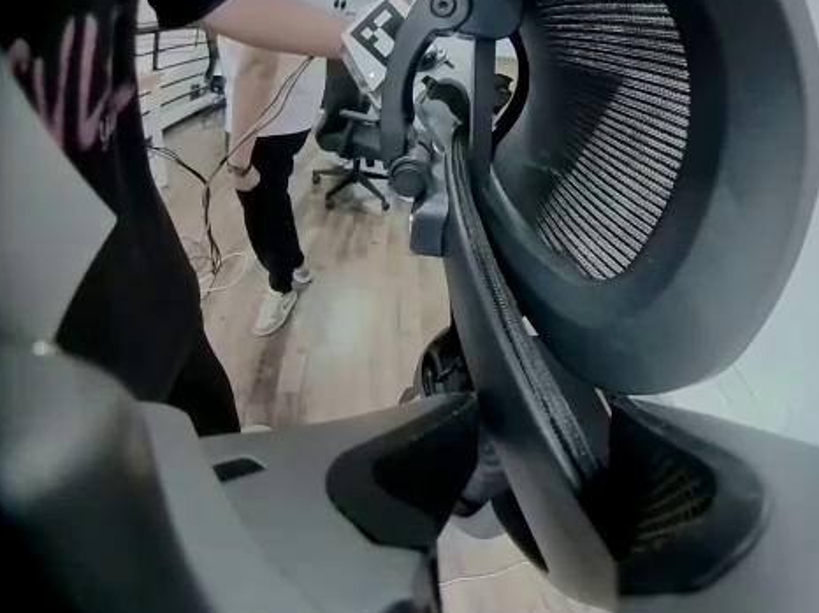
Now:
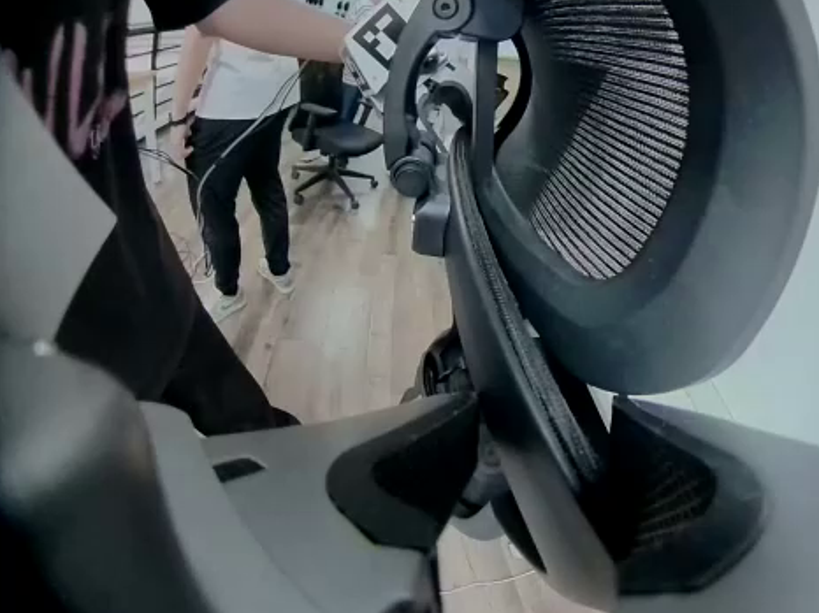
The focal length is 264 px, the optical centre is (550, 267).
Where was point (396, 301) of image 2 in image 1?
[423, 301]
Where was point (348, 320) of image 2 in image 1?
[379, 321]
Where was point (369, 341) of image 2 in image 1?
[402, 341]
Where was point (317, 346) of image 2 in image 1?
[350, 348]
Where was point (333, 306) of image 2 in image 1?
[361, 308]
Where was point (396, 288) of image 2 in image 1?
[421, 290]
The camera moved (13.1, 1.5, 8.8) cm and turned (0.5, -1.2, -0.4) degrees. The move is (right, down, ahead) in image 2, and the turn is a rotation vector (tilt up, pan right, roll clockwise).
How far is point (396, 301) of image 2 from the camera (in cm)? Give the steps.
In image 1: (423, 301)
Lens distortion: too large to triangulate
Depth by eye ~ 117.7 cm
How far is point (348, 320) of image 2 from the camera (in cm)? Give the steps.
In image 1: (379, 321)
Lens distortion: too large to triangulate
Depth by eye ~ 98.9 cm
